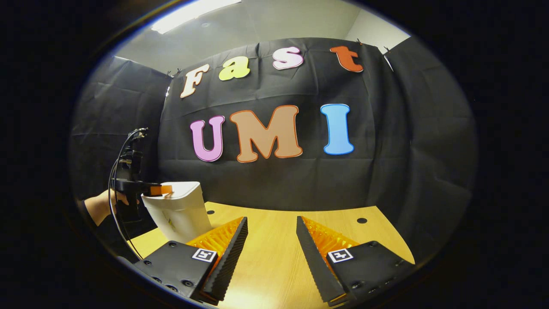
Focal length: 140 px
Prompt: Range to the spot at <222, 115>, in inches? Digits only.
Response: 29.9

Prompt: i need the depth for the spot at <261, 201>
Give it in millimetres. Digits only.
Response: 809

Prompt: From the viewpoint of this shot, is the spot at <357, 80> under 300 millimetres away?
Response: No.

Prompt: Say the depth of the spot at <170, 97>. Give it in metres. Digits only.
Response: 0.898

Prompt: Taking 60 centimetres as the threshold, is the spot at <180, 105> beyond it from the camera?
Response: Yes.

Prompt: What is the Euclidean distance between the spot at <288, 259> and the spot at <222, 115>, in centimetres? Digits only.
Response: 87.3

